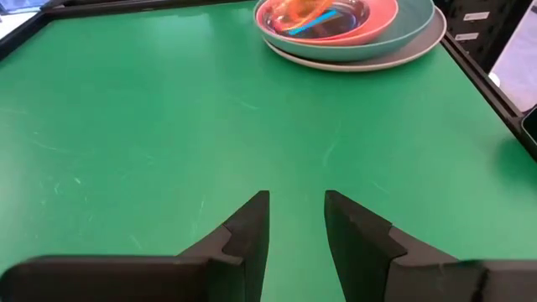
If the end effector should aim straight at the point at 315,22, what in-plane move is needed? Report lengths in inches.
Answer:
right by 2.1 and up by 4.0
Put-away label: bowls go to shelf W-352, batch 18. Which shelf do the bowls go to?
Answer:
Shelf W-352
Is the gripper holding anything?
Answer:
No, it's empty.
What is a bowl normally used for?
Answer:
A bowl is normally used for holding or serving food.
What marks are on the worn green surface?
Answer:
Scratches
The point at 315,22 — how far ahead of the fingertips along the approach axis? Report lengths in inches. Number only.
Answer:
13.4
